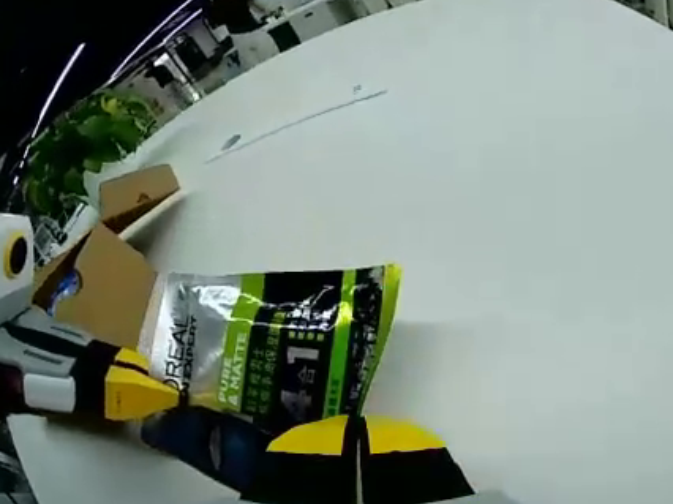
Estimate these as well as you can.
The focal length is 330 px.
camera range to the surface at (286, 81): 57.4 cm
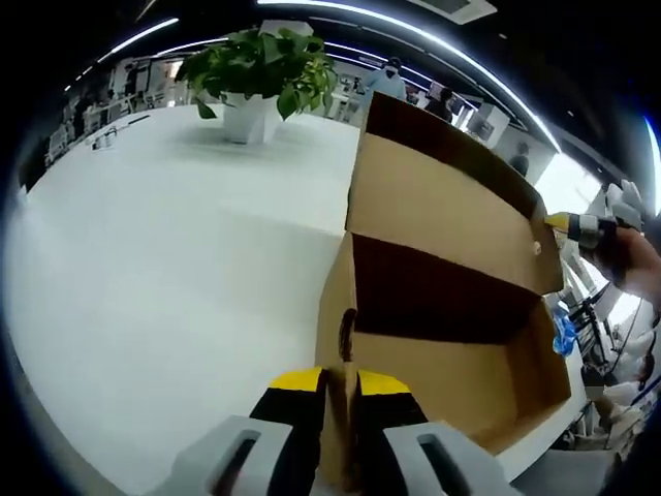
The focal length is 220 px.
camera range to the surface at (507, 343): 23.0 cm
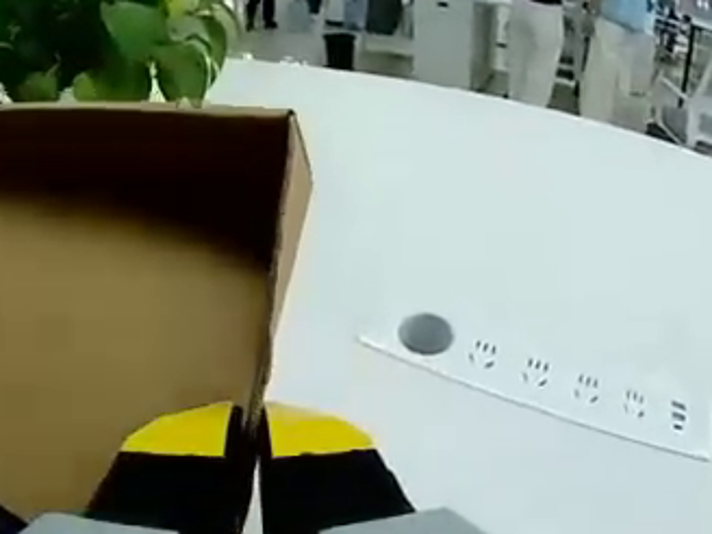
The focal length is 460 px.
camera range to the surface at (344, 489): 7.9 cm
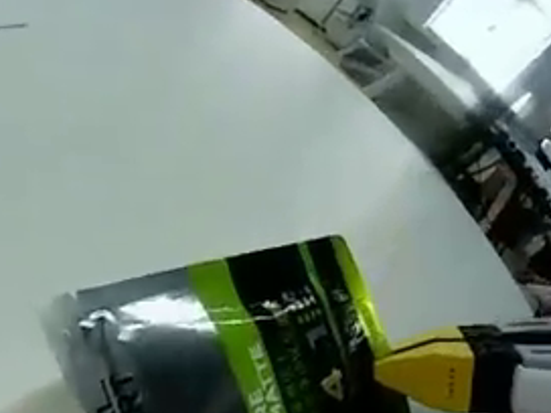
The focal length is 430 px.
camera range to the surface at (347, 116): 48.4 cm
